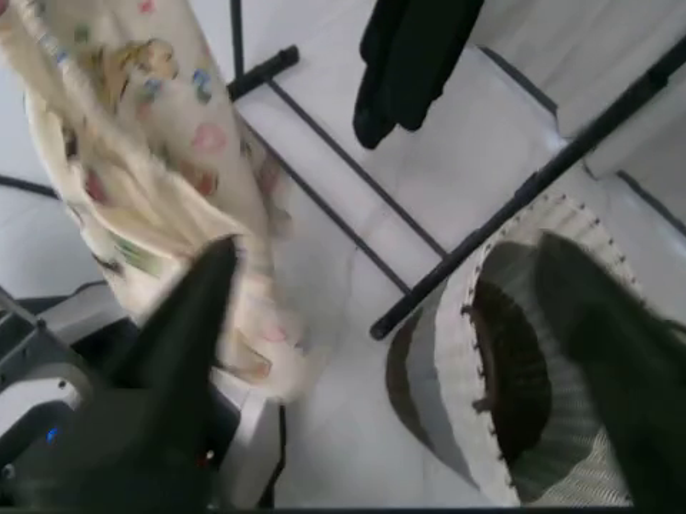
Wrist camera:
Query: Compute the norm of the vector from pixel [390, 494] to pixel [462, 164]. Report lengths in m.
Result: 0.856 m
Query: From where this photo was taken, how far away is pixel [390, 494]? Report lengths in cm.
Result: 98.6 cm
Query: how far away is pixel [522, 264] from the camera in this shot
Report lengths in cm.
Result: 92.3 cm
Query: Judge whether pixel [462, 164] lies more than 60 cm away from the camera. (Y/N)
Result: Y
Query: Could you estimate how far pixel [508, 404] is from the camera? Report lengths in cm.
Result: 99.8 cm
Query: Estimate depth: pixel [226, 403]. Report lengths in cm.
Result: 75.5 cm
